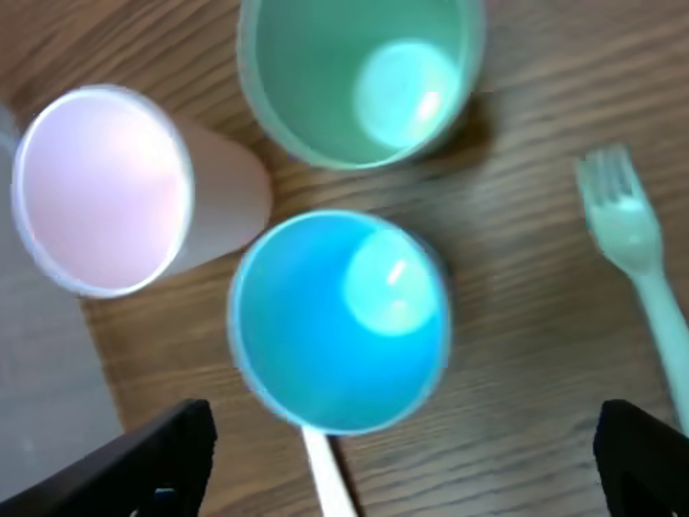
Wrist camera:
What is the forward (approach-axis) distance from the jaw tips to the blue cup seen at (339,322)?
12.1 centimeters ahead.
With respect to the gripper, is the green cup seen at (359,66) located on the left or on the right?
Left, I think.
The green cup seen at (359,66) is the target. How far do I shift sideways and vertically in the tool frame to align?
To center the green cup seen at (359,66) on the tool axis, the gripper moves 1.9 centimeters to the left and 6.2 centimeters up.
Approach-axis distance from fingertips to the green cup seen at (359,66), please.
It's 16.6 centimeters.
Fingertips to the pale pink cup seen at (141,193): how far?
The fingertips are 15.9 centimeters from the pale pink cup seen at (141,193).
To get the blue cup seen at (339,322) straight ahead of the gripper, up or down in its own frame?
For pointing at the blue cup seen at (339,322), the required vertical shift in the end effector's frame is down.
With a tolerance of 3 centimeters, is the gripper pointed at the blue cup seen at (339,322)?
no
